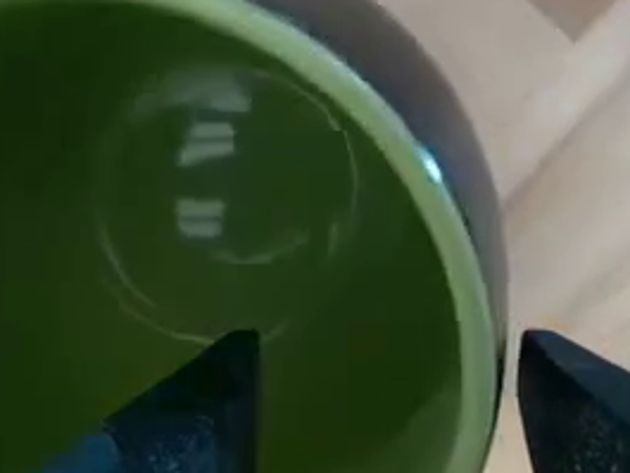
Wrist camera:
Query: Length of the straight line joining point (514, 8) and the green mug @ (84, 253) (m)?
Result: approximately 0.107 metres
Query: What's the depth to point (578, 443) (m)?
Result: approximately 0.086 metres
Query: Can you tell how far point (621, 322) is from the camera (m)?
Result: approximately 0.188 metres
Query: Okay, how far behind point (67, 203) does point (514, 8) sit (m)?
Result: approximately 0.024 metres
